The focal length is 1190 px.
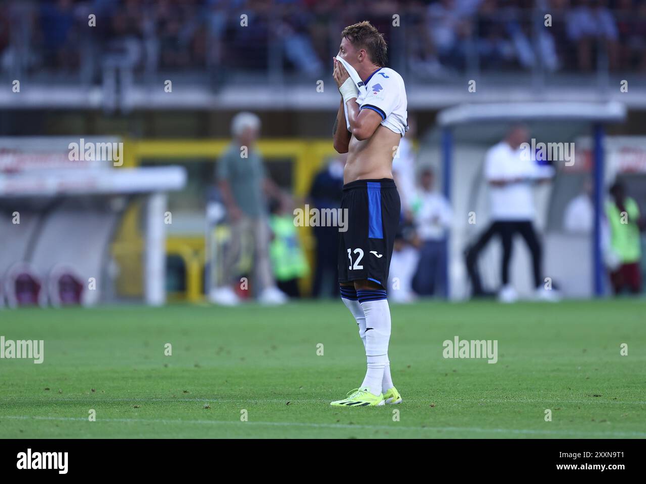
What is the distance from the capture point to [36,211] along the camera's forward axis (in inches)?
823

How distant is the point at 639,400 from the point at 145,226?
1487cm

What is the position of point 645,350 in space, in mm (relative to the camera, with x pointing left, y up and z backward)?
(-2786, -935, -10310)

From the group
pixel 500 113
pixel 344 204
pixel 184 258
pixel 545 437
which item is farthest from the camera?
pixel 184 258

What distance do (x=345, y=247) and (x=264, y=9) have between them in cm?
2091

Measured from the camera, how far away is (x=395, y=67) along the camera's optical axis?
89.6 ft

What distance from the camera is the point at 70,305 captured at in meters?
19.6

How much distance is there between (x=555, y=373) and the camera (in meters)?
8.57

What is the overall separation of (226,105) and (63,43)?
3.87m

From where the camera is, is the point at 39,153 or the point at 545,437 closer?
the point at 545,437

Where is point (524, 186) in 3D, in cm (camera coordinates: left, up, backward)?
(-310, 86, -1833)

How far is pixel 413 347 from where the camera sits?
11.0 metres

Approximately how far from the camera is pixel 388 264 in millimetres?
7020

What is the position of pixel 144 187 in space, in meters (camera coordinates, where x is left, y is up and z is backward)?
(3.08, 0.94, -20.49)

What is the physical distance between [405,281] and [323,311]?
3528mm

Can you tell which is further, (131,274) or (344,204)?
(131,274)

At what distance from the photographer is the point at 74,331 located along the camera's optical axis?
43.1 feet

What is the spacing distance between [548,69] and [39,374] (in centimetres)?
2093

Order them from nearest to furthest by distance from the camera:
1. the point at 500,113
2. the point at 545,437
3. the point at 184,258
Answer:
1. the point at 545,437
2. the point at 500,113
3. the point at 184,258

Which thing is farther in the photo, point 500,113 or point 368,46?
point 500,113

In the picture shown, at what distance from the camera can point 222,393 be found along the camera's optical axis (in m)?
7.61

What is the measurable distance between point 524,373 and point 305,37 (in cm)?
1970

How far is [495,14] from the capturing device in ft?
91.0
